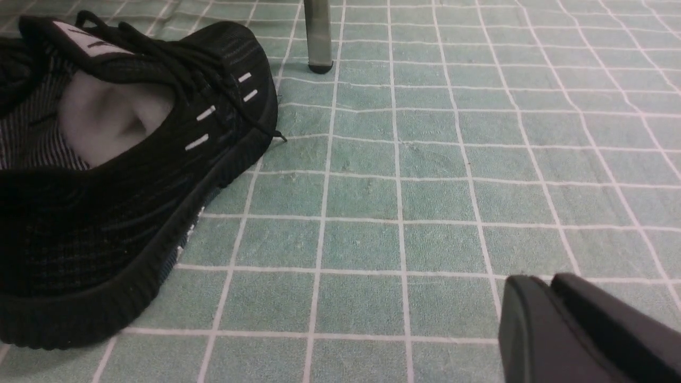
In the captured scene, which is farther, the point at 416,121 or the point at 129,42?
the point at 416,121

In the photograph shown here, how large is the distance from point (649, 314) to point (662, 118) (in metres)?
0.197

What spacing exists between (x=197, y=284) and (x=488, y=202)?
0.601ft

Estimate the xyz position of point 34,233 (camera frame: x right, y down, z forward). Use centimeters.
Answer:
(-12.6, 1.3, 19.3)

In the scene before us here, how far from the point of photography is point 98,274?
0.215 metres

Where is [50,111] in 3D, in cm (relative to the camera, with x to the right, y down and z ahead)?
(-15.9, -4.7, 25.7)

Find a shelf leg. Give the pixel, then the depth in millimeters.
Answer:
(319, 37), 395 millimeters

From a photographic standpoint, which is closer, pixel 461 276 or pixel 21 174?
pixel 21 174

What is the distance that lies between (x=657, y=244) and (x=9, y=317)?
0.338 m

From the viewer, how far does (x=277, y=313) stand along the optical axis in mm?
250

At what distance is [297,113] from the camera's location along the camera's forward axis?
37.4 cm

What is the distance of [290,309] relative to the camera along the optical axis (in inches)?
9.91

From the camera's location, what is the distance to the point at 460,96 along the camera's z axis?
1.297 feet

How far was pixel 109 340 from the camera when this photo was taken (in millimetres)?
237

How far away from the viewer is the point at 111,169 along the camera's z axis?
20.4 cm

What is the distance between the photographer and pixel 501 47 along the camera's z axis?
17.97 inches

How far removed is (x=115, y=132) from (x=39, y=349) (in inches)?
4.70

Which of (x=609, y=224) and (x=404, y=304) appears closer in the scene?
(x=404, y=304)
